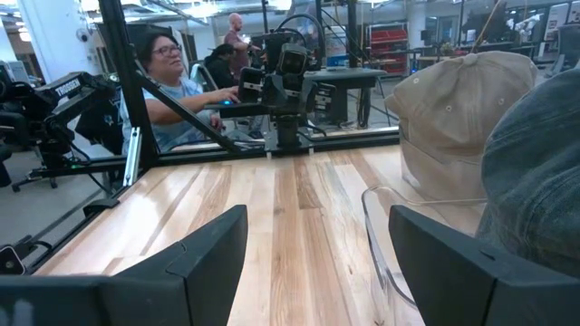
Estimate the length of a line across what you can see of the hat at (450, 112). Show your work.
Physical size ≈ 23.3 cm
Edges: (417, 189), (476, 54)
Apparent size = sqrt((476 - 417)^2 + (189 - 54)^2) = 147 px
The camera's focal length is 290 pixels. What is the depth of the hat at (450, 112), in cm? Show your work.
Distance = focal length * physical size / apparent size = 290 * 23.3 / 147 = 46.0 cm
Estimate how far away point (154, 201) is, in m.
0.571
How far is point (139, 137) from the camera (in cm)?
71.5
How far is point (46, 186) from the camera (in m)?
3.099
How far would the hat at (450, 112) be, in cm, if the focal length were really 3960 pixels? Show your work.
Distance = focal length * physical size / apparent size = 3960 * 23.3 / 147 = 627.7 cm
